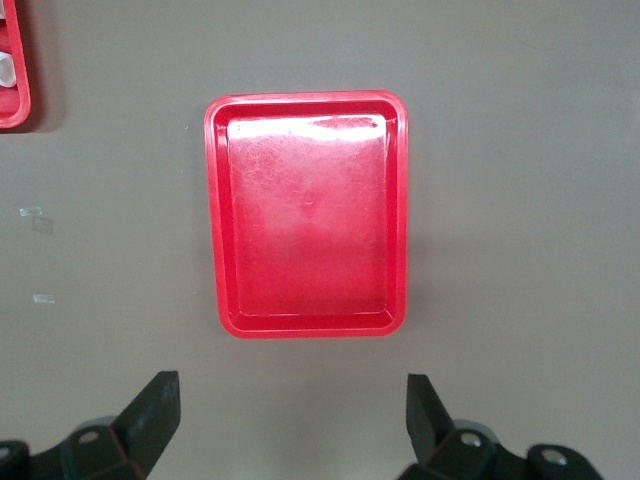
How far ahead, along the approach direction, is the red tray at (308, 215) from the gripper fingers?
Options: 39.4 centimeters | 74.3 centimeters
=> 39.4 centimeters
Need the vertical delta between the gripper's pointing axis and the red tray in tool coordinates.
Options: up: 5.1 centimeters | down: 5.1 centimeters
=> up: 5.1 centimeters
